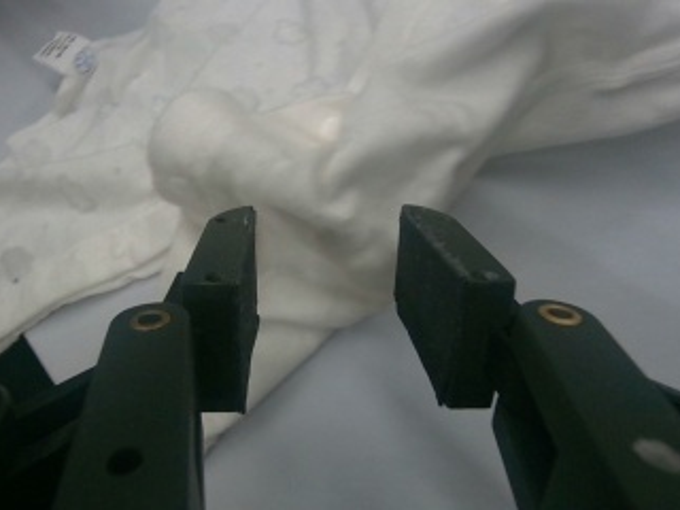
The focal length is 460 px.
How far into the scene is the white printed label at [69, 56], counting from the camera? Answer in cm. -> Looks like 21.7 centimetres.
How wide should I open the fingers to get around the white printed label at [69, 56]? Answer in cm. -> Close to 2.0 centimetres.
